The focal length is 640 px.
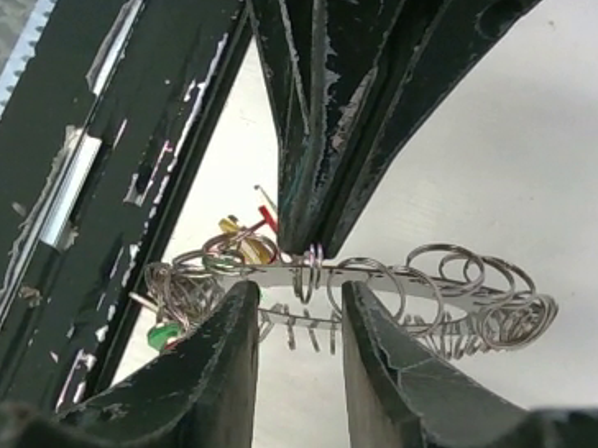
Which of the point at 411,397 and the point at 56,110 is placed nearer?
the point at 411,397

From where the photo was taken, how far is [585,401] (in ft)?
1.114

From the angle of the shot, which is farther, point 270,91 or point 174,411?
point 270,91

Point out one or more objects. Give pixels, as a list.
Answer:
- keys [237,228]

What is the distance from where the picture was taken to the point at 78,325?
362 mm

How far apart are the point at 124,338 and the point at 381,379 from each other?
11.70 inches

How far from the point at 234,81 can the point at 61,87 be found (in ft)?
0.350

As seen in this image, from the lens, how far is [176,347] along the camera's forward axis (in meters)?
0.102

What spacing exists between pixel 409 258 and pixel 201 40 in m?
0.188

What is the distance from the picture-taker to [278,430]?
13.55 inches

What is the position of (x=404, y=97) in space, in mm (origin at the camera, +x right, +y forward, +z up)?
(21, 129, 26)

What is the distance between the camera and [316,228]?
6.23 inches

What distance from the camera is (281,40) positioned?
0.495 feet

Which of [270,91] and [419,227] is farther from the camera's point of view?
[419,227]

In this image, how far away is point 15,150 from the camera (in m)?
0.388

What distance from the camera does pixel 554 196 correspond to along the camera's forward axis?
1.206 ft

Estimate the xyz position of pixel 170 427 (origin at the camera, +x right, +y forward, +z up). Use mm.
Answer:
(-13, 65, -21)

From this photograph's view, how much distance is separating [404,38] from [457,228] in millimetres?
256
